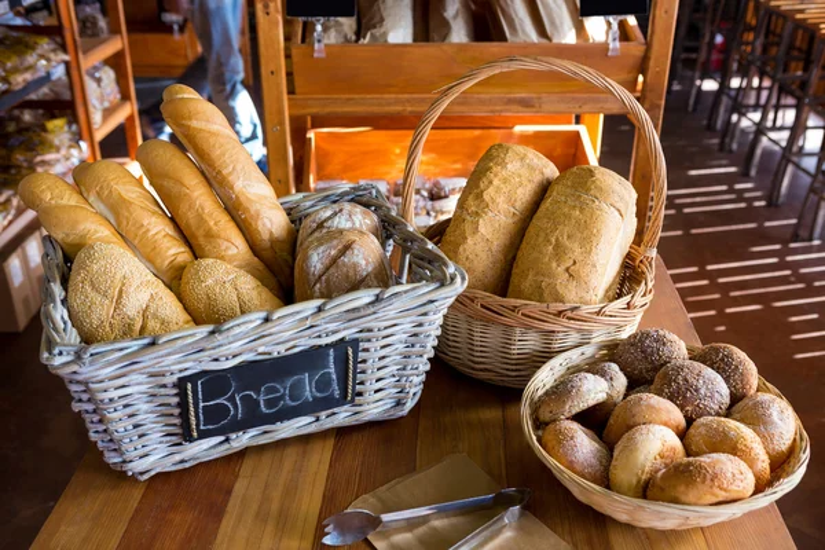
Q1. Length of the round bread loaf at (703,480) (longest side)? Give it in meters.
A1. 0.10 metres

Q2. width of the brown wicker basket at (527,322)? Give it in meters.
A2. 0.30 metres

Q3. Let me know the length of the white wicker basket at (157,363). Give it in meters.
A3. 0.42 metres

